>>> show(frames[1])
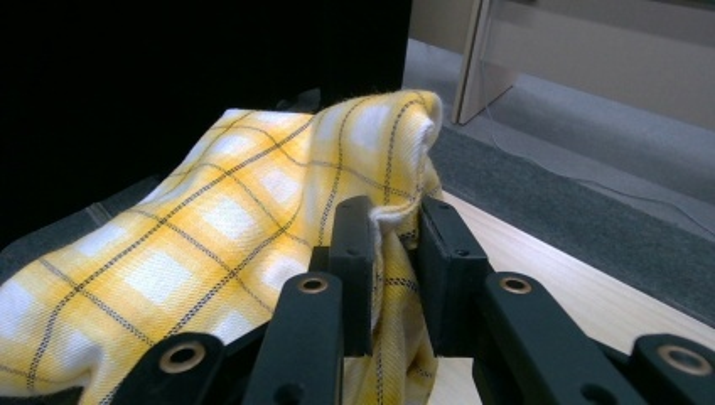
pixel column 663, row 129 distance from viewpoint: 6 feet
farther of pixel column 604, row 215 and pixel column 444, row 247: Pixel column 604, row 215
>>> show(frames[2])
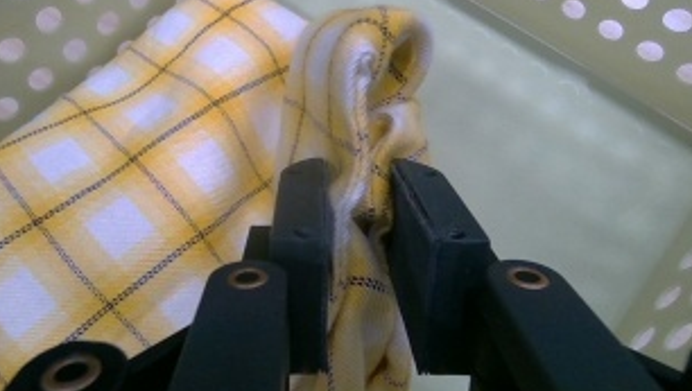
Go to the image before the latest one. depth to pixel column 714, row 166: 5 feet
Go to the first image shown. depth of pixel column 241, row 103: 5 feet
